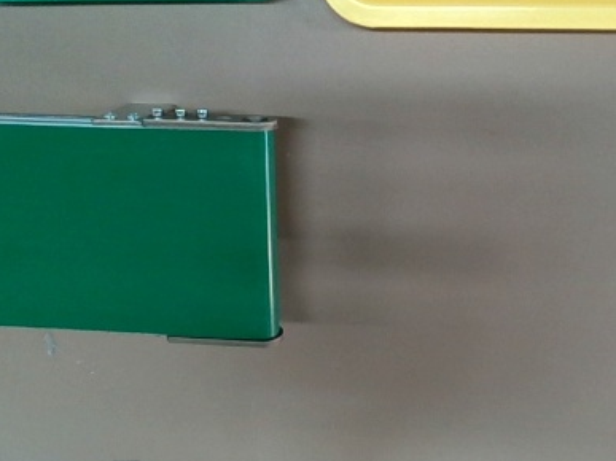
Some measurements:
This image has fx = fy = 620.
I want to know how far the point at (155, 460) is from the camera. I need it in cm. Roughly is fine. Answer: 59 cm
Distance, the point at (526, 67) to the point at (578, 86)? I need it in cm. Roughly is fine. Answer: 4 cm
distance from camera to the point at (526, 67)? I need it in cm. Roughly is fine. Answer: 42 cm
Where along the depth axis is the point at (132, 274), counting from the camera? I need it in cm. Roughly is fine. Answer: 44 cm
